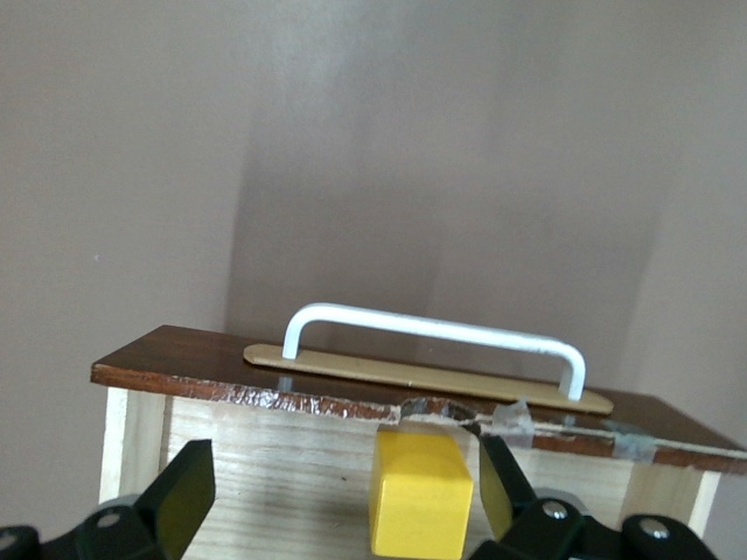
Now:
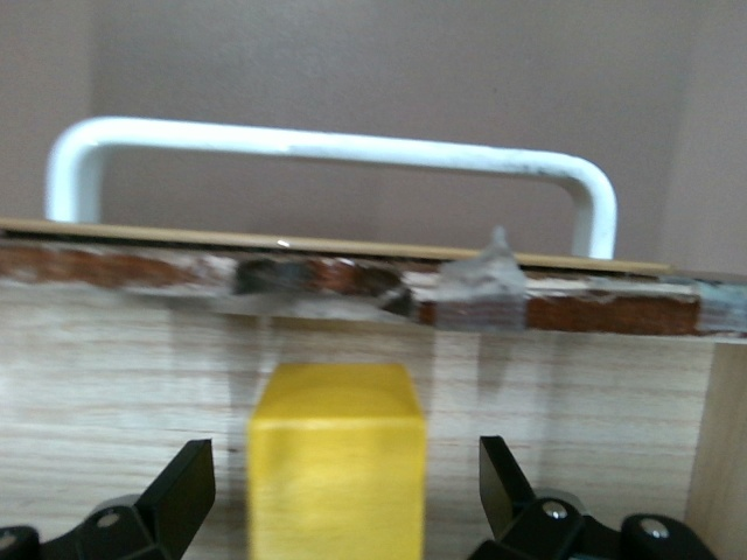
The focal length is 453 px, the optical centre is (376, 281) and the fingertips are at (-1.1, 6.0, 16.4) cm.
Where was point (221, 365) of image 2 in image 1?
[343, 428]
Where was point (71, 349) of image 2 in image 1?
[257, 411]
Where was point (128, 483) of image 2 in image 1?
[279, 493]
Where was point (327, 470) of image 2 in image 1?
[420, 502]
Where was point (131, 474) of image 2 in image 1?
[281, 487]
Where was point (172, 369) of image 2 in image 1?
[314, 428]
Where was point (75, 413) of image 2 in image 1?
[252, 449]
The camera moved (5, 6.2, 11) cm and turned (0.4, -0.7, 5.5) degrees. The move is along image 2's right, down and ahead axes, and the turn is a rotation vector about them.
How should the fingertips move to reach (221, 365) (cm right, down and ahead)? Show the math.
Match in image 1: (343, 428)
Lens distortion: small
Without the rotation = (343, 428) rotated by (-0.4, 0.7, -5.5) degrees = (363, 434)
Parallax in x = 363 − 221 = 142 px
Pixels from centre = 363 − 376 = -13 px
Depth = (focal length × move right − pixels from centre × move ahead) ÷ parallax = (453 × 5 − (-13) × 11) ÷ 142 = (2265 − (-143)) ÷ 142 = 2408 ÷ 142 = 17.0 cm
Right of the camera = (x − centre x) × depth ÷ focal length = (221 − 376) × 17.0 ÷ 453 = -5.8 cm
Down from the camera = (y − centre y) × depth ÷ focal length = (365 − 281) × 17.0 ÷ 453 = 3.2 cm
From the fingertips = (right, down, depth) − fingertips = (-5.8, 3.2, 17.0) − (-1.1, 6.0, 16.4) = (-4.7, -2.8, 0.6) cm
Between the fingers? no
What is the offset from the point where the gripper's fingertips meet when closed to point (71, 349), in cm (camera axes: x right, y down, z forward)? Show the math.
Match in image 1: (257, 411)
Lens distortion: small
Without the rotation = (257, 411) rotated by (-0.4, 0.7, -5.5) degrees = (276, 425)
Parallax in x = 276 − 71 = 205 px
Pixels from centre = 276 − 376 = -100 px
Depth = (focal length × move right − pixels from centre × move ahead) ÷ parallax = (453 × 5 − (-100) × 11) ÷ 205 = (2265 − (-1100)) ÷ 205 = 3365 ÷ 205 = 16.4 cm
Right of the camera ≈ -11.2 cm
Down from the camera ≈ 2.5 cm
From the fingertips = (right, down, depth) − fingertips = (-11.2, 2.5, 16.4) − (-1.1, 6.0, 16.4) = (-10.1, -3.5, 0.0) cm
Between the fingers? no
